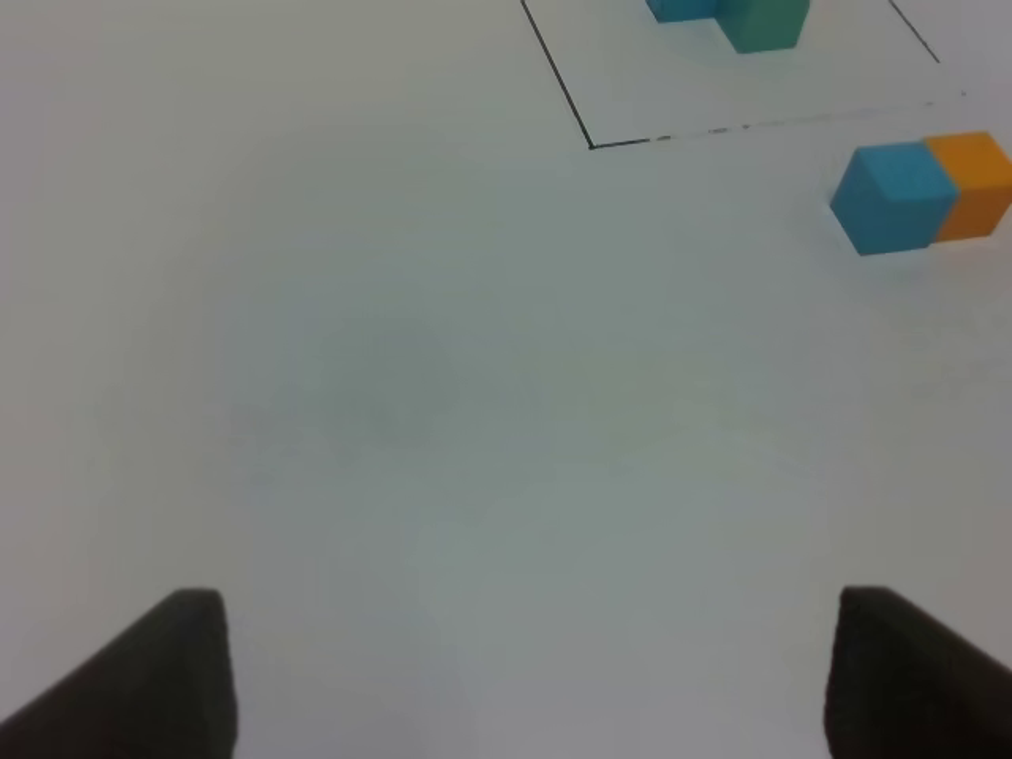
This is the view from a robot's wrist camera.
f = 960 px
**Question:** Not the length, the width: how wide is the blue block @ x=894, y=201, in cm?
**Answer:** 6.3 cm.

